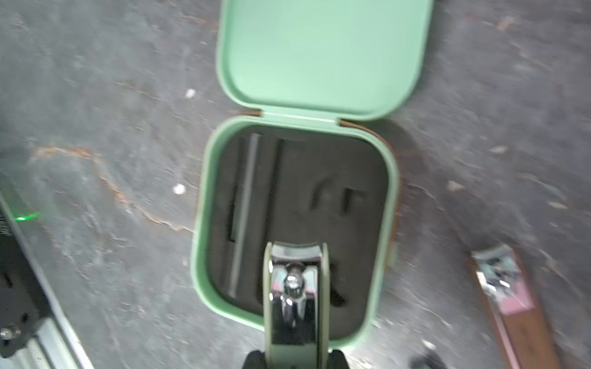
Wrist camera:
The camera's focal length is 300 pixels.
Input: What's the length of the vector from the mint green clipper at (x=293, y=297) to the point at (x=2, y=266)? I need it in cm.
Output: 30.7 centimetres
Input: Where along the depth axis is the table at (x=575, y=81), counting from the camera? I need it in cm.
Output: 13.5 centimetres
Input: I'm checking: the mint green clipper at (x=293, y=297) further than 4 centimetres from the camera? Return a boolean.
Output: true
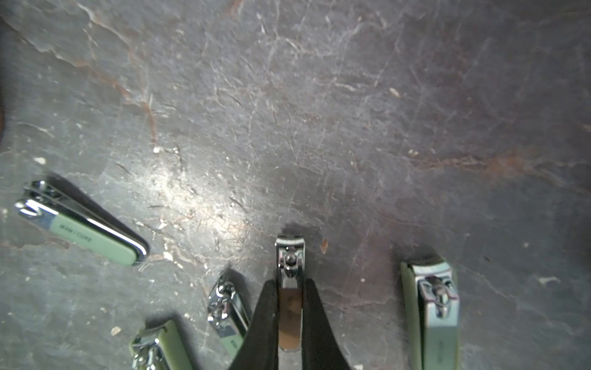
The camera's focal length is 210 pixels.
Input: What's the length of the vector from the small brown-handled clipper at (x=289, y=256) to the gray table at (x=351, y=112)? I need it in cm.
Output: 6.4 centimetres
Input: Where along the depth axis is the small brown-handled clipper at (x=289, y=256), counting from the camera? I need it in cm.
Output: 9.1 centimetres
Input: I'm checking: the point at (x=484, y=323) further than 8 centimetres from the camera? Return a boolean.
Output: true
